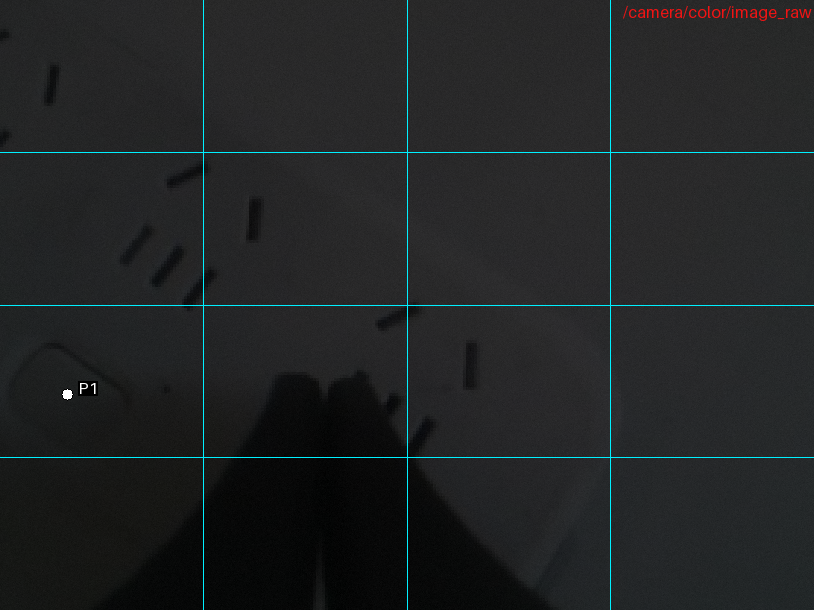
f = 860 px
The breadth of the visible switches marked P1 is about 1.4 centimetres.
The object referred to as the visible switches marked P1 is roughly 2.0 centimetres long.
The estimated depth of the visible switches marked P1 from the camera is 15.2 centimetres.
